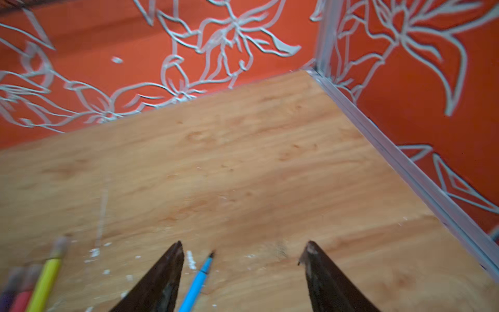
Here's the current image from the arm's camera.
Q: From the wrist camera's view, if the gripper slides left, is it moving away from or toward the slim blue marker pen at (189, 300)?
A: toward
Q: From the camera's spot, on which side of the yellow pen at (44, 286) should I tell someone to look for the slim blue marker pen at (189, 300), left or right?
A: right
